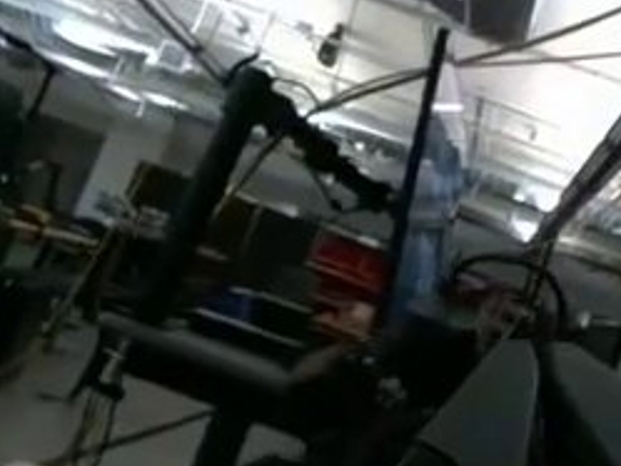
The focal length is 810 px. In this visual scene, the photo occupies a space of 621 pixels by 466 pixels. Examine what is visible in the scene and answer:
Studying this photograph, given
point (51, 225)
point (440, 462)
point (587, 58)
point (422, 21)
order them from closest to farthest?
point (440, 462)
point (587, 58)
point (422, 21)
point (51, 225)

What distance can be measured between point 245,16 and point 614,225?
2632 millimetres

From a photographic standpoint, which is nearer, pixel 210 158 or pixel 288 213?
pixel 210 158

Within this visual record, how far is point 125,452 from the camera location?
391.7cm

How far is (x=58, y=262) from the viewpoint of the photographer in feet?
16.645

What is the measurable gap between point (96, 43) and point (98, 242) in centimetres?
136.0

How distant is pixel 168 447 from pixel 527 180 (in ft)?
8.092

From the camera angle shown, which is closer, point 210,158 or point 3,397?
point 210,158

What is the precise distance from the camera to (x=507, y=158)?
4717 millimetres

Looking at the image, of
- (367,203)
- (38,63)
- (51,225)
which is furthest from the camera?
(38,63)

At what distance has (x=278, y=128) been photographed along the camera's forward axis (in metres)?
1.229

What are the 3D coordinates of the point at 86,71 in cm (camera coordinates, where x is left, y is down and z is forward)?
(139.0, -103.4, 551.7)

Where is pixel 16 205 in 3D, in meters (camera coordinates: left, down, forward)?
(1.553, -0.148, 4.750)

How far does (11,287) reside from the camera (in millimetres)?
4488

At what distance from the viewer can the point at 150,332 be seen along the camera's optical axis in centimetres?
112.8

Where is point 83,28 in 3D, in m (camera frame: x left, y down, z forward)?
(1.414, -1.312, 5.548)

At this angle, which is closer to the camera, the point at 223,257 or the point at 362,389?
the point at 362,389

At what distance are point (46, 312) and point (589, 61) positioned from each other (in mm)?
3187

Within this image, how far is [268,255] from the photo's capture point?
4.429 metres

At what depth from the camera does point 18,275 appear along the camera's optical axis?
4.558 metres

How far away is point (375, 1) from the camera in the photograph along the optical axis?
4.859 metres

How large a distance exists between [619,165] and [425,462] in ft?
14.951

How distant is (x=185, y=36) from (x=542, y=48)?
239.9 centimetres
